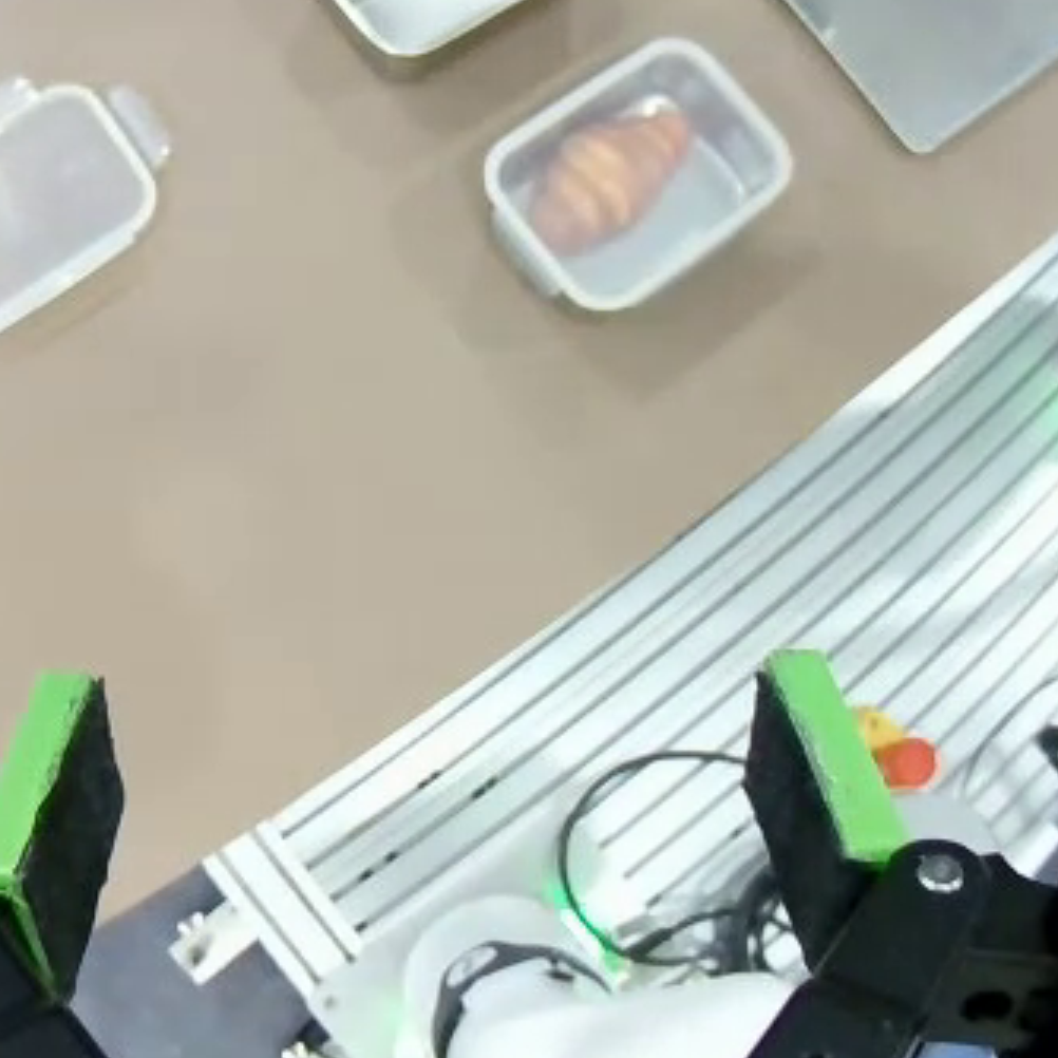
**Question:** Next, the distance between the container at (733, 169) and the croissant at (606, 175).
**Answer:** 11 centimeters

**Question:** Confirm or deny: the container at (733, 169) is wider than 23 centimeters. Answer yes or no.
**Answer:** no

